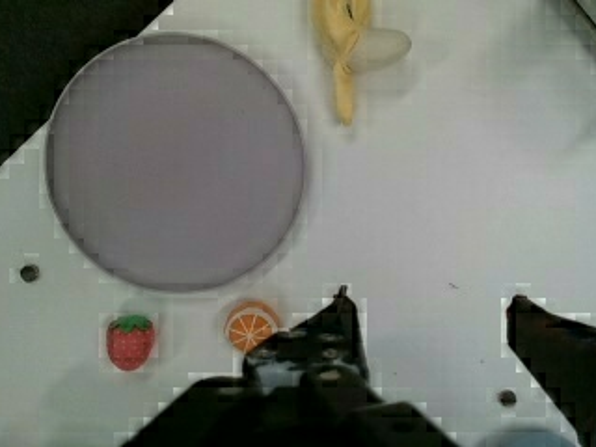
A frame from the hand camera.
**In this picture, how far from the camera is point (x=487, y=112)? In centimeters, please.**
54.0 centimeters

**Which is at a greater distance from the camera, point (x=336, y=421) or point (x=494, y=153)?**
point (x=494, y=153)

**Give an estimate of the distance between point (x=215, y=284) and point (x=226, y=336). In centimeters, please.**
5.4 centimeters

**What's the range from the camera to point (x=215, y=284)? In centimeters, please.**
52.9 centimeters

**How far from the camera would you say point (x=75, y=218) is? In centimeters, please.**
52.7 centimeters

